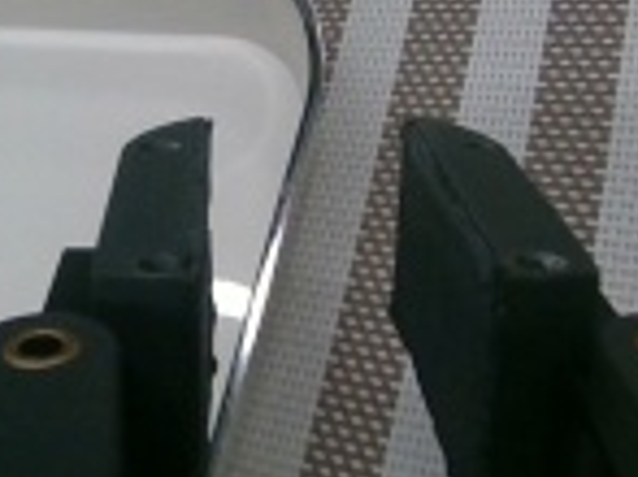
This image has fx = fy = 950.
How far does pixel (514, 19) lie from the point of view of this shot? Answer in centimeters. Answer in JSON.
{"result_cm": 15.1}
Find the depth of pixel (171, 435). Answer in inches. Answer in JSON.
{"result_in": 3.1}
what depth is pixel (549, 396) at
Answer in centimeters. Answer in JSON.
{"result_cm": 6.9}
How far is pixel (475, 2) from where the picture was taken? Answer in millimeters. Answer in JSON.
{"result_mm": 155}
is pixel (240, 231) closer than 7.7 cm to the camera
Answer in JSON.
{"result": false}
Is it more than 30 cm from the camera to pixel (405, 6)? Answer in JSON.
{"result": false}
